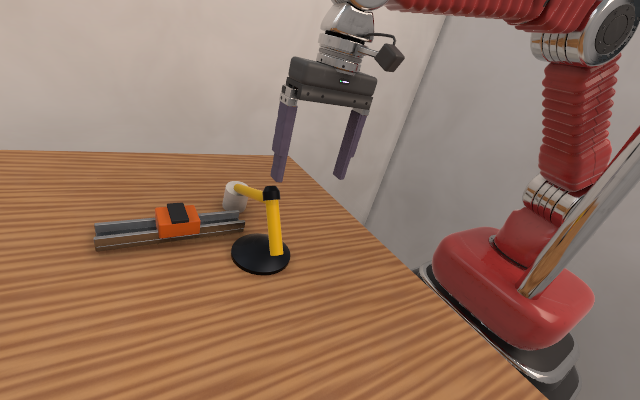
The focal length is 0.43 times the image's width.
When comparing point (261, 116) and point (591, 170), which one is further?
point (261, 116)

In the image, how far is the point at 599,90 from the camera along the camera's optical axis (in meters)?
0.505

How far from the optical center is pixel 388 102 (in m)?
1.706

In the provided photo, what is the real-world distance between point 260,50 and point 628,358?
1879 millimetres

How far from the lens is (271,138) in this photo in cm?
142.6

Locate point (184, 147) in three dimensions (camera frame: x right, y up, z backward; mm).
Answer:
(-581, 225, -1231)

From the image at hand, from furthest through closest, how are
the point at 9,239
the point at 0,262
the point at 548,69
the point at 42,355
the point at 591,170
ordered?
the point at 591,170 → the point at 548,69 → the point at 9,239 → the point at 0,262 → the point at 42,355

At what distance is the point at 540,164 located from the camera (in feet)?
2.203

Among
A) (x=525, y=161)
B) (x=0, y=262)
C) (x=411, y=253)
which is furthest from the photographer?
(x=411, y=253)

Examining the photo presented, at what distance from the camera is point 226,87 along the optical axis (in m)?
1.192

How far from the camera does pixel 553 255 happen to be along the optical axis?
585 millimetres

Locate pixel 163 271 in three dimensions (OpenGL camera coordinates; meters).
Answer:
(-0.267, -0.122, -0.490)

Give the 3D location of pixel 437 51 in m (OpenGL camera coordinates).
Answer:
(0.675, 0.853, -1.648)

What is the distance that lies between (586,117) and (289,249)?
62.5cm

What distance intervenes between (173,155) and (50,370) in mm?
648

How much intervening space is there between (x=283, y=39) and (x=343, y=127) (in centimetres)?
57.2

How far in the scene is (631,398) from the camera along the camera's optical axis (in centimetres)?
109.7

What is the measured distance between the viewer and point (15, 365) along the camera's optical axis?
32.6cm

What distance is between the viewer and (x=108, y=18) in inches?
35.59

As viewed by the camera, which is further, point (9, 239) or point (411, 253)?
point (411, 253)

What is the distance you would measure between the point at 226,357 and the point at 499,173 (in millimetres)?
1490

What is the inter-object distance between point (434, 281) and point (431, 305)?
1.006 feet

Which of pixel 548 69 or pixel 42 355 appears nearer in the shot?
pixel 42 355
